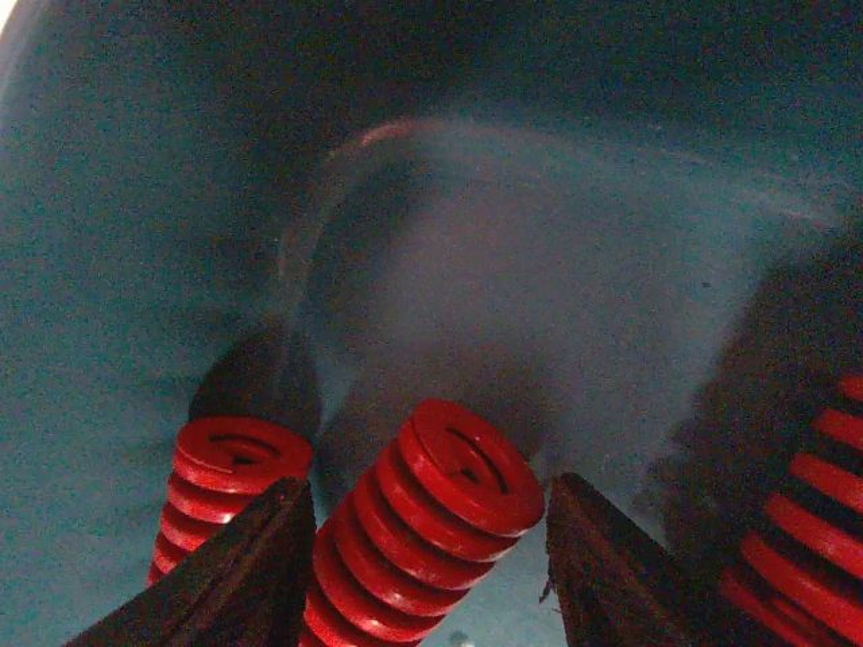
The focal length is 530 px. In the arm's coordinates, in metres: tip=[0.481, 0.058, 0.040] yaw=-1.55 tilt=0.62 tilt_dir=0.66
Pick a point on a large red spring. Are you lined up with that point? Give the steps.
Large red spring: at (448, 499)
Where the gripper would land if lowered straight down: (432, 501)
Offset right in the image: about 0.006 m
Offset up in the image: about 0.003 m
Image right, in the arm's axes = (cos(yaw), sin(yaw)) = (cos(-1.55), sin(-1.55)) = (0.021, -1.000)
Image up, in the arm's axes = (-sin(yaw), cos(yaw)) = (1.000, 0.021)
Move = offset right * image right + offset up * image up = 0.006 * (0.021, -1.000) + 0.003 * (1.000, 0.021) = (0.003, -0.006) m
Goal = tip + move = (0.481, 0.058) + (0.003, -0.006) = (0.484, 0.052) m
Distance to move = sqrt(0.003^2 + (-0.006)^2) = 0.007 m
Lined up (within 0.02 m)? 0.007 < 0.02, so yes
